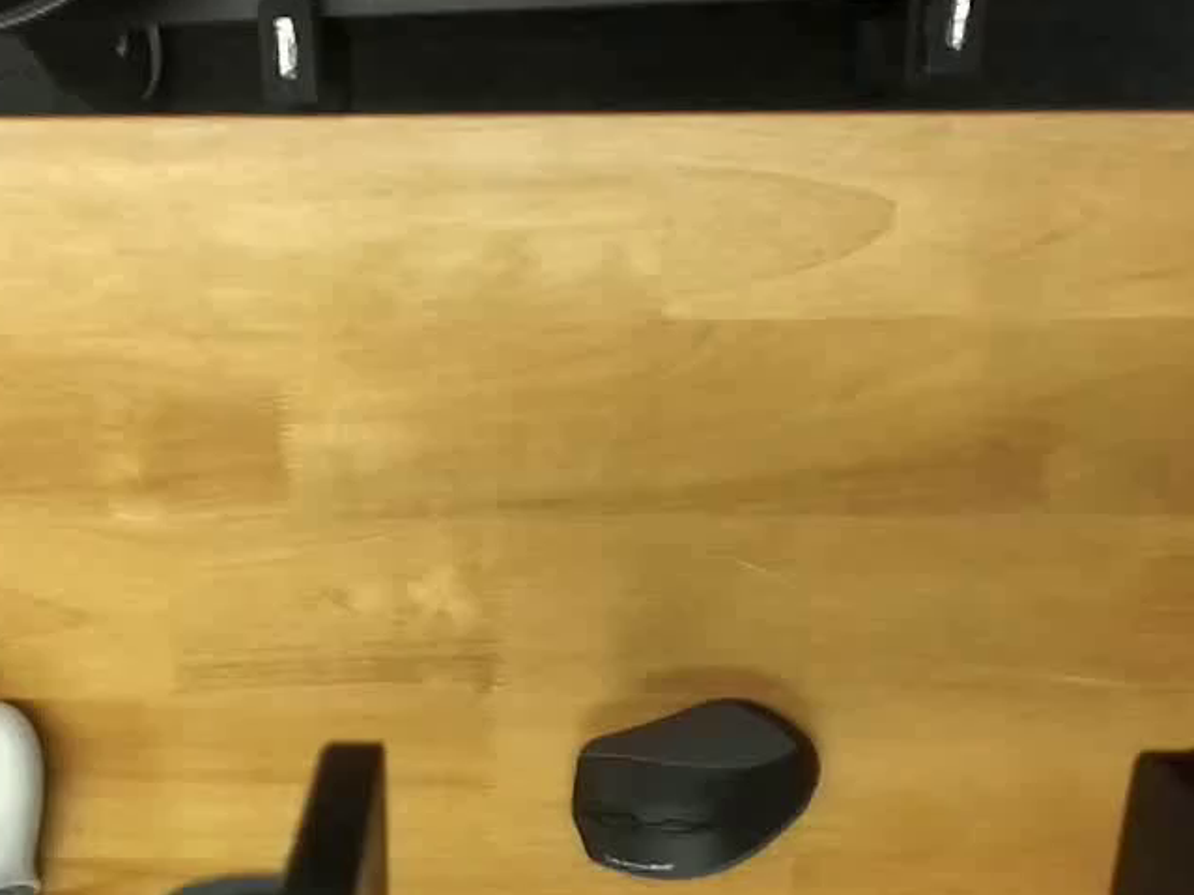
The black domed plastic mouse is approximately 6.6 cm in width.
In camera coordinates, the black domed plastic mouse has a depth of 55.5 cm.
Judging from the image, the black domed plastic mouse is about 10.4 cm long.
